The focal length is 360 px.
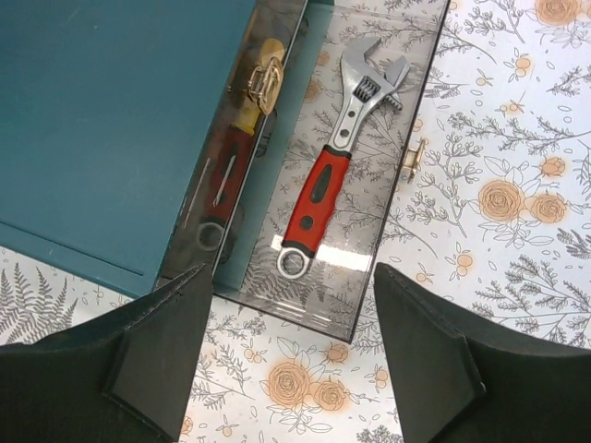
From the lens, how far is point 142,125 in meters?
0.23

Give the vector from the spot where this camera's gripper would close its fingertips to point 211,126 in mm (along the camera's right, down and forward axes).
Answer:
(-51, -80, 75)

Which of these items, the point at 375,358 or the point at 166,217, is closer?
the point at 166,217

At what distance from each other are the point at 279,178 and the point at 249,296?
0.410 ft

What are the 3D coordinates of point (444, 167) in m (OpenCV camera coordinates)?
(0.144, -0.056, 0.350)

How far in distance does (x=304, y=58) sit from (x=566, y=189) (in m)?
0.29

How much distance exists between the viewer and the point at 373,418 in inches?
12.93

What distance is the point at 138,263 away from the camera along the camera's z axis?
21.7cm

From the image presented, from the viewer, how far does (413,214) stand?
1.144 feet

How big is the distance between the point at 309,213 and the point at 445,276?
13.9 centimetres

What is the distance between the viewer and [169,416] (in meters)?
0.10

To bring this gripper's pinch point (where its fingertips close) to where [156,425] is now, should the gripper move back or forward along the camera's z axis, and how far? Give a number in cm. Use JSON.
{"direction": "back", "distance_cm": 5.8}

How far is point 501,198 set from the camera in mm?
336

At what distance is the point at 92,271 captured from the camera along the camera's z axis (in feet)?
0.72

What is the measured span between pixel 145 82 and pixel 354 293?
249 millimetres

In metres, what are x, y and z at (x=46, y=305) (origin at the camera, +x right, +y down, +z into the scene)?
(-0.284, 0.092, 0.409)

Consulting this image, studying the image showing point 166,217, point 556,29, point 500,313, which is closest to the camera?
point 166,217

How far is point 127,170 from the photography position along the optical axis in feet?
0.75

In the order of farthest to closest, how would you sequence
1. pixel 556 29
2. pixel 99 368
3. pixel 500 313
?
pixel 556 29 → pixel 500 313 → pixel 99 368

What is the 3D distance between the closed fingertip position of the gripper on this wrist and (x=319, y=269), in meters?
0.21

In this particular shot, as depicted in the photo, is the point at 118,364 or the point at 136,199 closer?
the point at 118,364

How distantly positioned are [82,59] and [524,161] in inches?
14.88

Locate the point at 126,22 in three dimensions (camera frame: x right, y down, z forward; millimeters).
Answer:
(-117, -141, 248)

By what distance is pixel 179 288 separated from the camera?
0.11m

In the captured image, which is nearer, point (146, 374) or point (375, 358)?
point (146, 374)

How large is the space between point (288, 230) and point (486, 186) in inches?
7.52

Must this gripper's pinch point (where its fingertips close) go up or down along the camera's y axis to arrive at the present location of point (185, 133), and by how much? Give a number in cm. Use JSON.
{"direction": "up", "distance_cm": 7.7}
